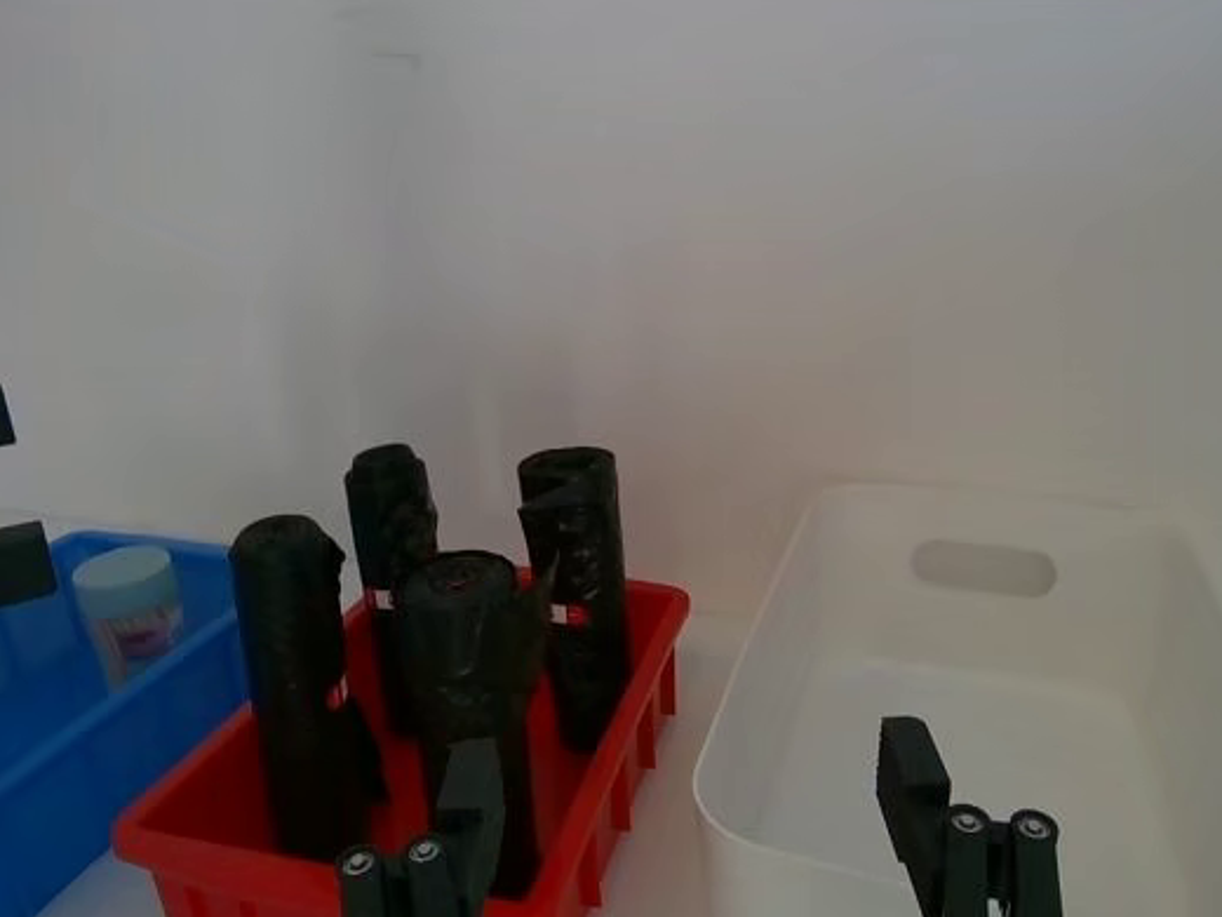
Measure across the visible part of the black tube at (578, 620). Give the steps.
Actual size ≈ 15.9 cm
Opposite edges: (564, 451), (589, 751)
Size in the image = √((589 − 564)² + (751 − 451)²) = 301 px
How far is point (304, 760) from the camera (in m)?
0.390
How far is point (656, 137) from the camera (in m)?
0.522
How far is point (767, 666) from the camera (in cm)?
42.4
